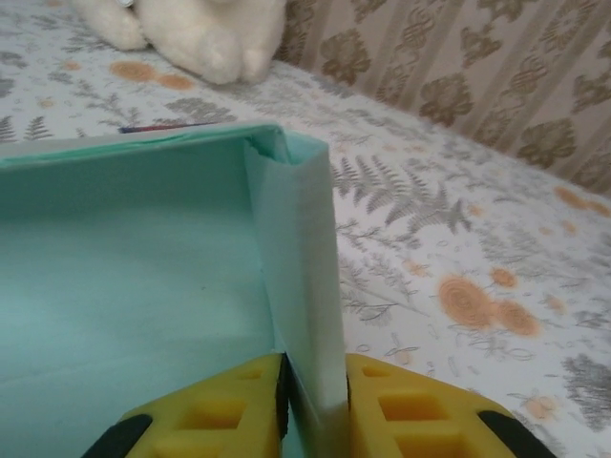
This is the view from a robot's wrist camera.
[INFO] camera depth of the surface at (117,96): 0.328 m
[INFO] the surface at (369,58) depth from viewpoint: 0.475 m
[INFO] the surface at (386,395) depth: 0.070 m
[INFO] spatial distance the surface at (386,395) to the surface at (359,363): 0.014 m
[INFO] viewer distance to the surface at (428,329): 0.248 m
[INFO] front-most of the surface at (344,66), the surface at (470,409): the surface at (470,409)
